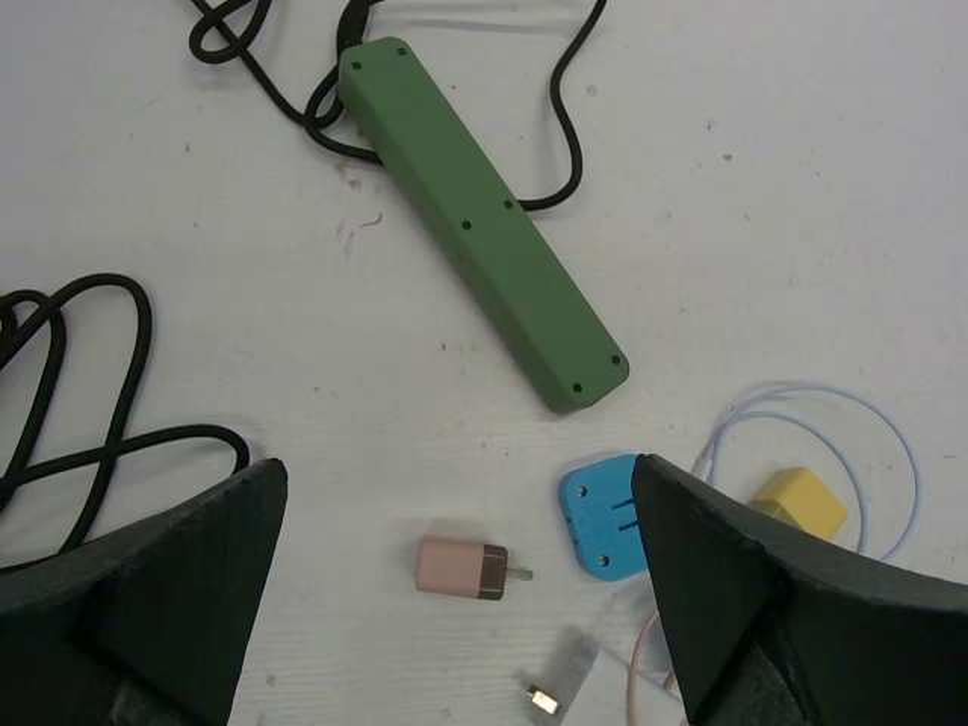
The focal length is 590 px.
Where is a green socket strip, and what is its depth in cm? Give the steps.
Location: (536, 306)
Opposite edges: (357, 46), (598, 398)
Size in the image = sqrt((598 - 357)^2 + (398 - 46)^2) = 427 px
True size: about 24.6 cm
Depth = focal length * true size / size in the image = 590 * 24.6 / 427 = 34.0 cm
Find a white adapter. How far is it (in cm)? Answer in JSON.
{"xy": [586, 696], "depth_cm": 29.4}
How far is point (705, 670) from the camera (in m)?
0.103
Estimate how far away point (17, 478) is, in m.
0.296
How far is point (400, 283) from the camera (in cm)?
35.9
